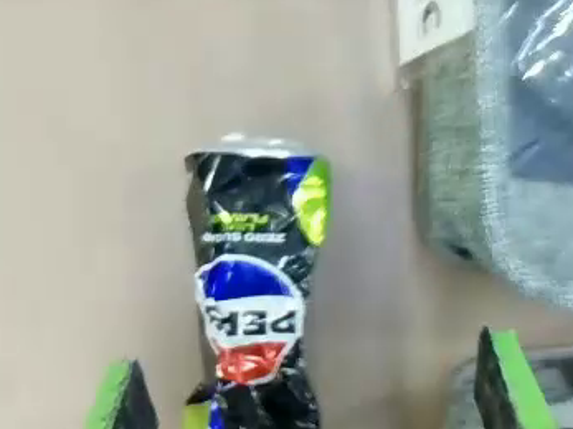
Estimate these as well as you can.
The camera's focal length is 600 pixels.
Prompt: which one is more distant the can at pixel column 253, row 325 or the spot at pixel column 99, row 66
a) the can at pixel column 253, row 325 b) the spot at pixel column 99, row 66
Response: b

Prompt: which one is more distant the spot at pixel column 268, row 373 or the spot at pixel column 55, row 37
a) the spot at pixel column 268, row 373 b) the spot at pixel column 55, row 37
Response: b

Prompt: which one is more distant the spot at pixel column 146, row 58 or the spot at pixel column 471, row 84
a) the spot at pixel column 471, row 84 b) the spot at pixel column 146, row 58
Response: b

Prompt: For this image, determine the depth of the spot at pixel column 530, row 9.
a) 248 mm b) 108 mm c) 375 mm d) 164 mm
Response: a

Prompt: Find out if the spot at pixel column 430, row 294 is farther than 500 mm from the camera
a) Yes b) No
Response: b

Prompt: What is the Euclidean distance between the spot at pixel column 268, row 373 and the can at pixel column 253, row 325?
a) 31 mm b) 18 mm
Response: b

